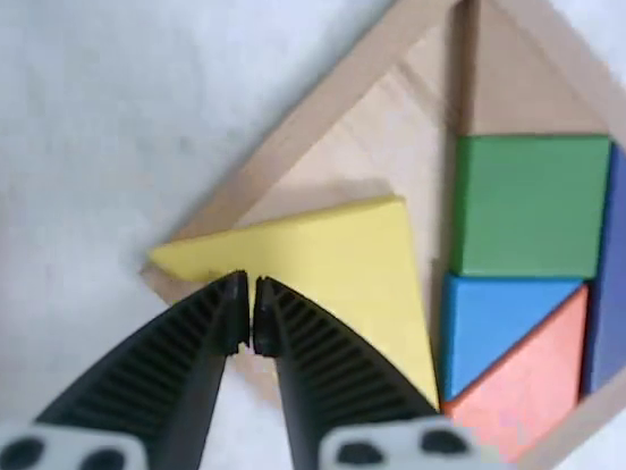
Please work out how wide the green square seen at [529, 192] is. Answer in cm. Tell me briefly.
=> Looks like 4cm.
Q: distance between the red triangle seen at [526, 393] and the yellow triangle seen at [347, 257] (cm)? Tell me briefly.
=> ~7cm
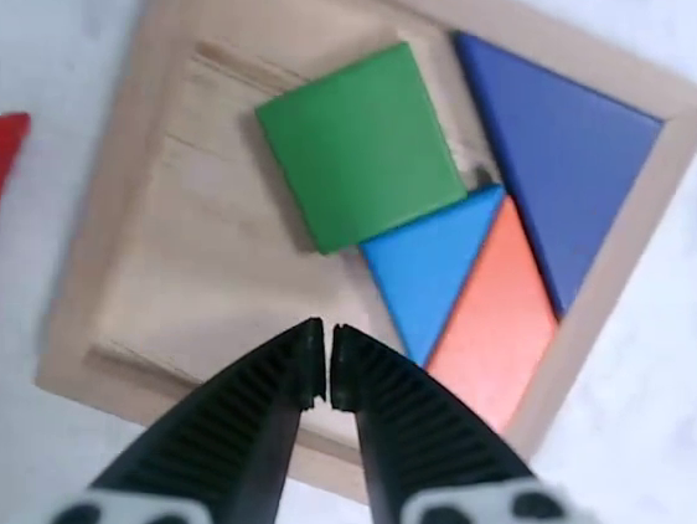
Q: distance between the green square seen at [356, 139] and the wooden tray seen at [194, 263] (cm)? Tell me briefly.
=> ~5cm
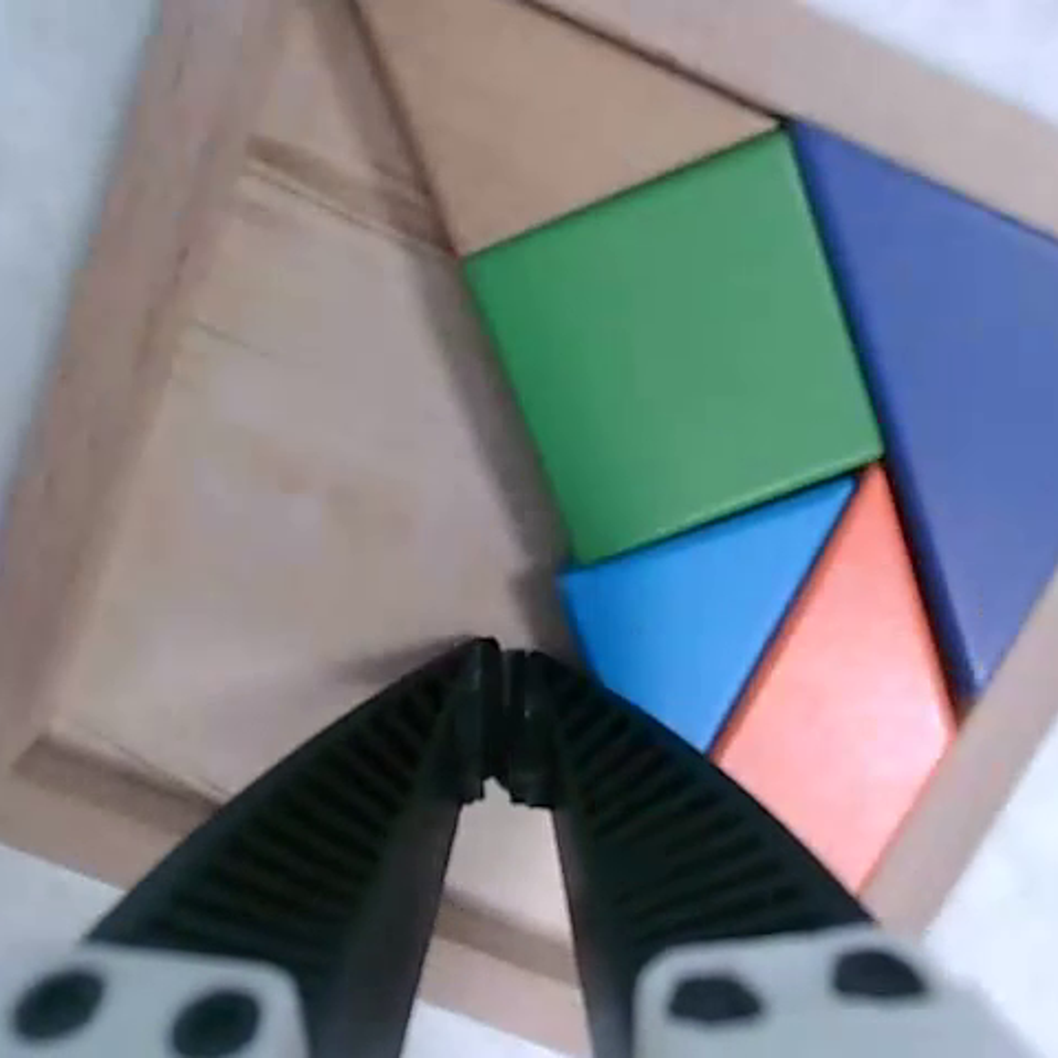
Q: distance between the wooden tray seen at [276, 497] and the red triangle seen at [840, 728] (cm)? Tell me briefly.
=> ~7cm
